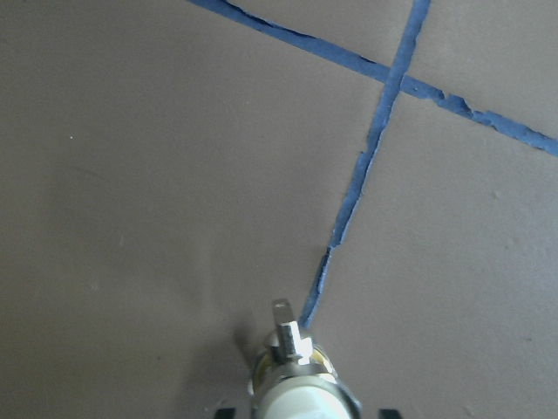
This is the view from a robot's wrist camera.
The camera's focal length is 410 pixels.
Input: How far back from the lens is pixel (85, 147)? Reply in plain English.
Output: Pixel (85, 147) lies at roughly 0.220 meters from the camera.
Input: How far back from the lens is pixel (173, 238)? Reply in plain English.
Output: Pixel (173, 238) lies at roughly 0.223 meters from the camera.
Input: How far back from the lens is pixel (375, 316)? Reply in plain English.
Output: Pixel (375, 316) lies at roughly 0.232 meters from the camera.
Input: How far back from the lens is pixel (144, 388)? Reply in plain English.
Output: Pixel (144, 388) lies at roughly 0.218 meters from the camera.
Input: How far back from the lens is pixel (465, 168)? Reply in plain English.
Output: Pixel (465, 168) lies at roughly 0.240 meters from the camera.
